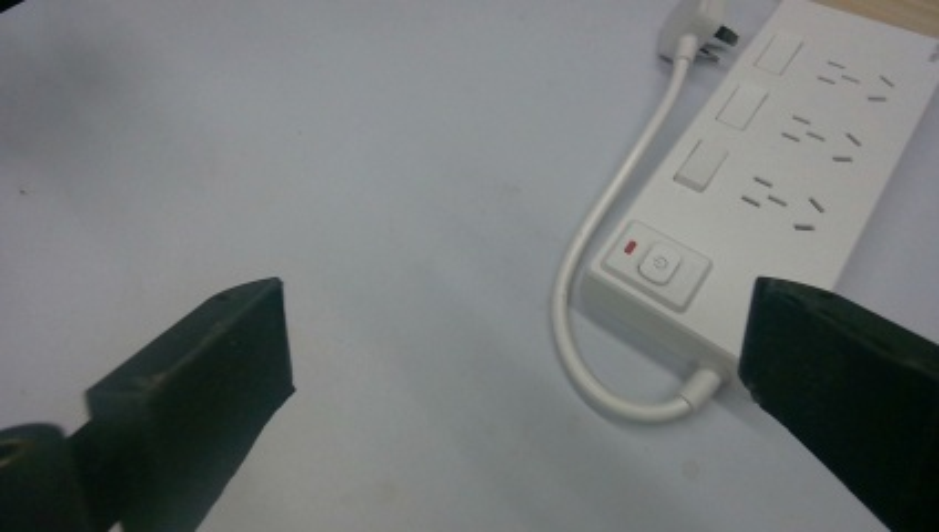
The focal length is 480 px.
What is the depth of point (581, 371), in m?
0.205
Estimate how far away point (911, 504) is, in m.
0.064
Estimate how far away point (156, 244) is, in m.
0.264
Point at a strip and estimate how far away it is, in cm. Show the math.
Position in the image: (776, 167)
Endpoints: (691, 124), (854, 242)
Span in the image = sqrt((854 - 691)**2 + (242 - 124)**2) = 201 px
Real span ~ 8.7 cm
Depth = focal length * real span / span in the image = 480 * 8.7 / 201 = 20.8 cm
